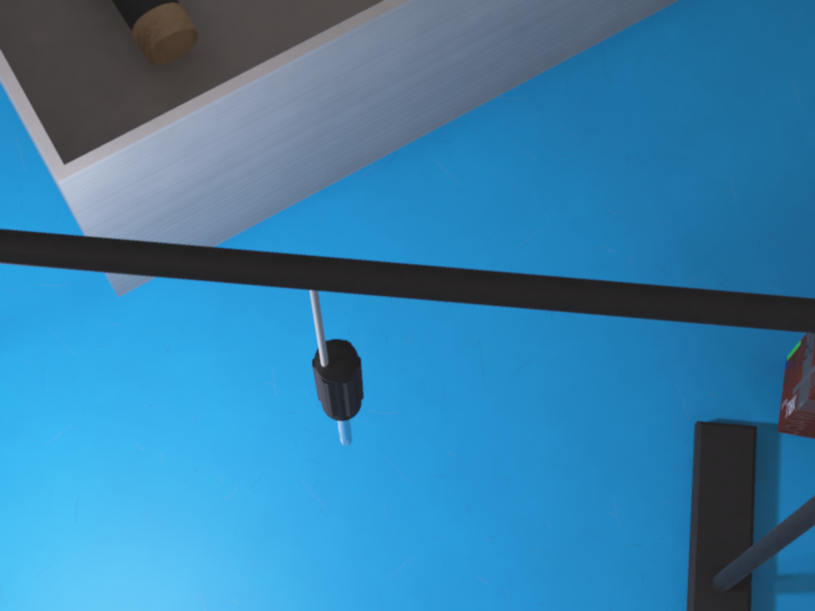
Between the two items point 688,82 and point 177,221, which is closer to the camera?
point 177,221

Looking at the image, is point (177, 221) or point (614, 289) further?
point (177, 221)

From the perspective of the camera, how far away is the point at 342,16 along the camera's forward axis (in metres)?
0.963

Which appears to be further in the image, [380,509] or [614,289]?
[380,509]

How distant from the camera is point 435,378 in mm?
909

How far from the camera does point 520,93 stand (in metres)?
0.954

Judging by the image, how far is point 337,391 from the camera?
538mm

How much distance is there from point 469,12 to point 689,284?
0.195m

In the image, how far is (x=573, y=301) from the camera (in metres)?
0.437

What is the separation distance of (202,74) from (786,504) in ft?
1.239

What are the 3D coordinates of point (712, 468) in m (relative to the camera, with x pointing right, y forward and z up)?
(0.151, 0.884, -0.081)

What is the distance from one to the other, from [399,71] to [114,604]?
0.294m

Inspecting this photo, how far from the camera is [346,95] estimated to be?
0.841m

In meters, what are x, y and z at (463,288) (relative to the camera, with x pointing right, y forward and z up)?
(0.014, 0.437, 0.004)

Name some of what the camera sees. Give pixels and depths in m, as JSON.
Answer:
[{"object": "screwdriver", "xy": [340, 384], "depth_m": 0.531}]

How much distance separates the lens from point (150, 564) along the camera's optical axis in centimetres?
88.1

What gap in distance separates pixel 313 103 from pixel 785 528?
0.958 feet

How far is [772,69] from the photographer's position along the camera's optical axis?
0.959 metres
